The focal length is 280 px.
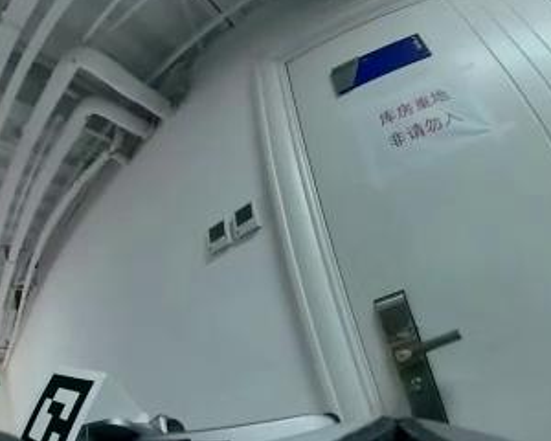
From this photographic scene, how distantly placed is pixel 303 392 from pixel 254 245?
41.9 centimetres

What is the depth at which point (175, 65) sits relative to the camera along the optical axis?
145.5 centimetres

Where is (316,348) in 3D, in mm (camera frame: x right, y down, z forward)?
(82, 301, 621)

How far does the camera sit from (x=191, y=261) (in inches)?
38.22

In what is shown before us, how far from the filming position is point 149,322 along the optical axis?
1.006 meters

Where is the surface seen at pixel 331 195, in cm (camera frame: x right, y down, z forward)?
(14.1, -6.7, 73.4)

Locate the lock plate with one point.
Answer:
(408, 351)

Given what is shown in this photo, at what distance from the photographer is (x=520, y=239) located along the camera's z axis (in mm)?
424

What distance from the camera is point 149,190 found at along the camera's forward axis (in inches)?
49.56

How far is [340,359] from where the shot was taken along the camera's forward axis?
1.874 ft

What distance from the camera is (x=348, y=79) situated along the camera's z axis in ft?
2.770

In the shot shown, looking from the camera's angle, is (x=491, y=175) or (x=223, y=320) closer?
(x=491, y=175)

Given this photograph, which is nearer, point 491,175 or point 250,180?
point 491,175

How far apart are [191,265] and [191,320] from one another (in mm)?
176

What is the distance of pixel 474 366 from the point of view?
1.328 ft

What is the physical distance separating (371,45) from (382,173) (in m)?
0.501

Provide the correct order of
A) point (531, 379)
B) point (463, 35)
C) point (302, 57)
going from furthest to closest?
point (302, 57) > point (463, 35) > point (531, 379)

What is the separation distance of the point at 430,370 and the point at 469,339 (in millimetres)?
109
